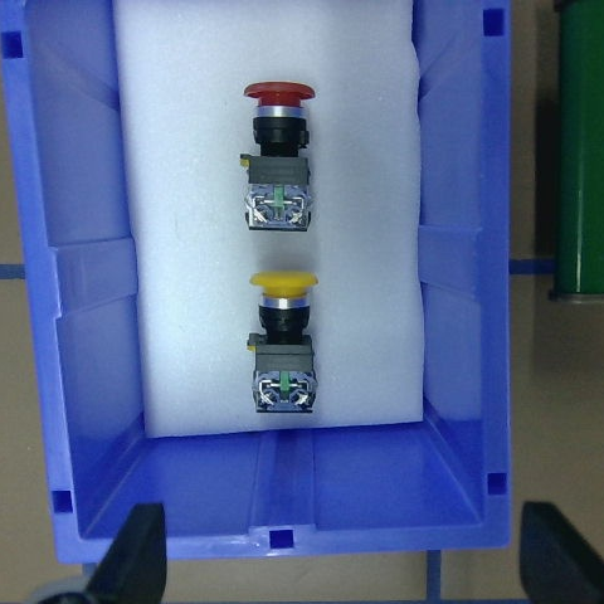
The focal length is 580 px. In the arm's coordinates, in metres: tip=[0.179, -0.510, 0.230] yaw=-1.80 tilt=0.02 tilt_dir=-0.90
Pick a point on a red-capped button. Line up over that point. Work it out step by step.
Red-capped button: pixel (269, 93)
Where the gripper would land: (321, 367)
Error right in the image ~ -0.026 m
Error up in the image ~ 0.152 m
Image right, in the arm's axes = (cos(yaw), sin(yaw)) = (cos(-1.80), sin(-1.80)) = (-0.227, -0.974)
Image up, in the arm's axes = (-sin(yaw), cos(yaw)) = (0.974, -0.227)
Move = error right * image right + error up * image up = -0.026 * (-0.227, -0.974) + 0.152 * (0.974, -0.227) = (0.154, -0.009) m
Goal = tip + move = (0.179, -0.510) + (0.154, -0.009) = (0.333, -0.519) m
Distance to move = sqrt(0.154**2 + (-0.009)**2) = 0.154 m
Already lined up (within 0.02 m)? 0.154 >= 0.02, so no
